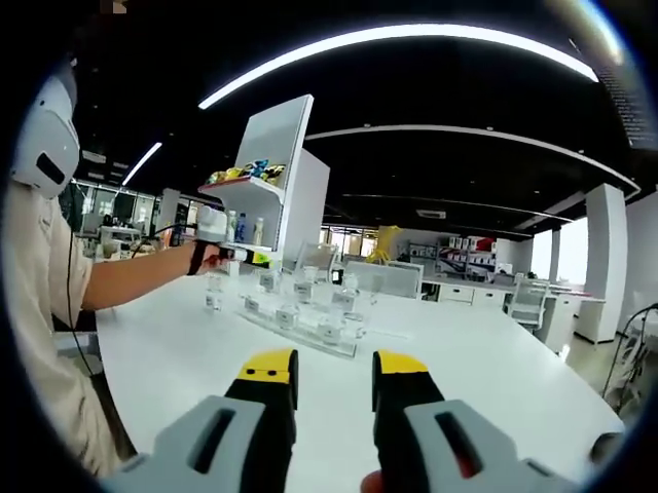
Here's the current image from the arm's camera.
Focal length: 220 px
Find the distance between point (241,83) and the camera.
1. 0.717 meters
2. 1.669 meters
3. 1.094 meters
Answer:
2
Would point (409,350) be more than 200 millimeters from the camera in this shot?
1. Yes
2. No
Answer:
1
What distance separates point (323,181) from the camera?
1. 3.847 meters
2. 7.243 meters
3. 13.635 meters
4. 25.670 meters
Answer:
1
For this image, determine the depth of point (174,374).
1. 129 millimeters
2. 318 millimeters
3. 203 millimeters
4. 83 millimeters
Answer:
3
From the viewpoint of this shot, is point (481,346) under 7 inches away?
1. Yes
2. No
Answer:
2
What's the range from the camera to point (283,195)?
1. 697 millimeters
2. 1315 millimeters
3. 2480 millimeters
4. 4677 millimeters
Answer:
2
